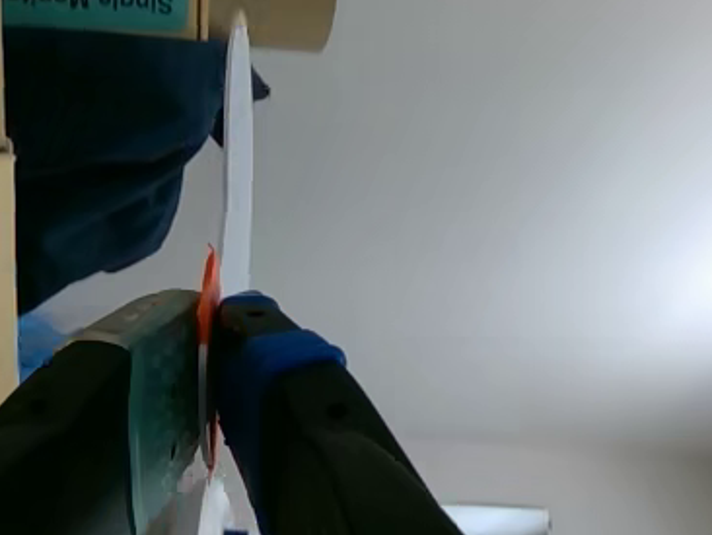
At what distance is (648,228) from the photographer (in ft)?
4.910

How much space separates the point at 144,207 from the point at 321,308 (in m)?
1.238

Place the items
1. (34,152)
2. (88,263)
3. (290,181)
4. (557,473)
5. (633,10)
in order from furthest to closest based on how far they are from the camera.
(557,473) > (290,181) > (633,10) > (88,263) > (34,152)

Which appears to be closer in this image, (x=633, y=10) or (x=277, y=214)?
(x=633, y=10)

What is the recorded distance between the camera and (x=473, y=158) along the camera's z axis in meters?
1.356

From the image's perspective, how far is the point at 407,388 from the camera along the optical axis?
219.8 cm

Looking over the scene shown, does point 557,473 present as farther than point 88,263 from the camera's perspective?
Yes

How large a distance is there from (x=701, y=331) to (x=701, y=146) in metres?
0.652

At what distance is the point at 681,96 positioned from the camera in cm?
122.2

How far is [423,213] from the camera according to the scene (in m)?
1.494

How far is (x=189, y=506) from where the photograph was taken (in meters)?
2.069

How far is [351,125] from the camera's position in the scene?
130.0cm

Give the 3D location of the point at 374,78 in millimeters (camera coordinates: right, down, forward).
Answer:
(26, -295, 1215)

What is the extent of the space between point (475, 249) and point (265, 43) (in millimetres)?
1055

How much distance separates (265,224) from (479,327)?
24.52 inches

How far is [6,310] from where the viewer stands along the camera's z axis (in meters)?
0.206

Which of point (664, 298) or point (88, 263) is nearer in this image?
point (88, 263)

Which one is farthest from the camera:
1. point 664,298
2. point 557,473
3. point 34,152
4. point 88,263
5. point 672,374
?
point 557,473

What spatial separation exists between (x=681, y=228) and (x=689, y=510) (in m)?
1.335

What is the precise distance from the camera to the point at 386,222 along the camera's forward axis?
1530 mm

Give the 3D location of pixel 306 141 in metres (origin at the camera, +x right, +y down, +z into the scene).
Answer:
(-0.088, -0.219, 1.335)

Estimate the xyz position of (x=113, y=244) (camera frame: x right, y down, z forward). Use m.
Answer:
(-0.200, -0.019, 0.616)

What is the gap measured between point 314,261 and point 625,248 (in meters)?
0.627
